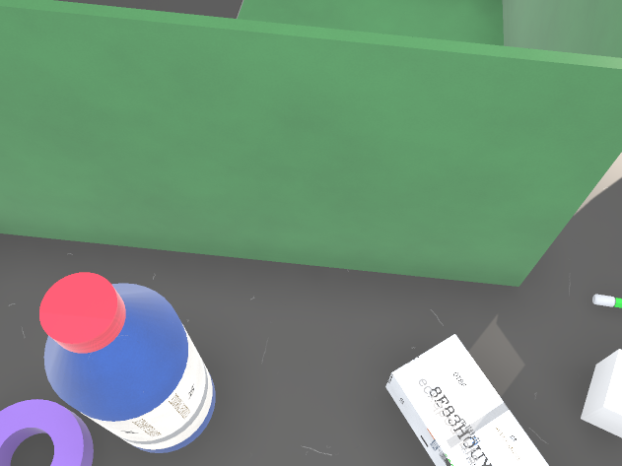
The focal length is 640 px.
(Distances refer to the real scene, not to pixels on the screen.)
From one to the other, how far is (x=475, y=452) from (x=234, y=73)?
0.244m

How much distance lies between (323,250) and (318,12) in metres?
0.242

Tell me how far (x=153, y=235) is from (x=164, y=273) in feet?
0.096

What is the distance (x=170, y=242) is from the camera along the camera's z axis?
0.441 meters

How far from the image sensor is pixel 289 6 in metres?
0.557

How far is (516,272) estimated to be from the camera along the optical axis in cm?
42.0

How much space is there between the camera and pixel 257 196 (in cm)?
37.0

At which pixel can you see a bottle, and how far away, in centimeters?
[125,362], 27.7 centimeters

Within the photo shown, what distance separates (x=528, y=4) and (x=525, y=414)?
0.971 feet

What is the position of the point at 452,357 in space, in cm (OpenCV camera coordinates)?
(8.6, 7.5, 38.1)

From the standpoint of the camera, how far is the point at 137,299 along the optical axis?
291 millimetres

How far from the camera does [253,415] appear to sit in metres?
0.403

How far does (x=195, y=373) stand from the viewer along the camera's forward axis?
33.8 centimetres

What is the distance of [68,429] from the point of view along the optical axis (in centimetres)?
38.1

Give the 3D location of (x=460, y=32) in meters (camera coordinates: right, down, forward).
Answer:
(0.130, -0.174, 0.545)
